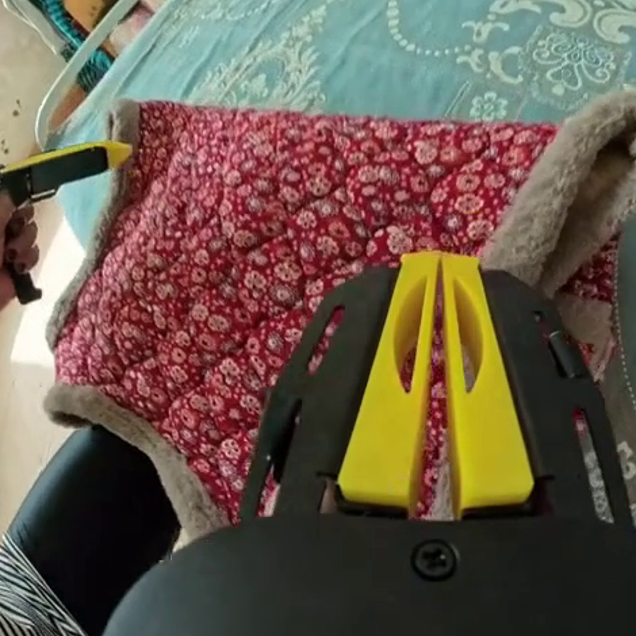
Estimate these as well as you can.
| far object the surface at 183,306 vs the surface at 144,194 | the surface at 144,194 |
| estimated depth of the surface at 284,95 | 47.0 centimetres |
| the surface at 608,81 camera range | 25.5 centimetres |
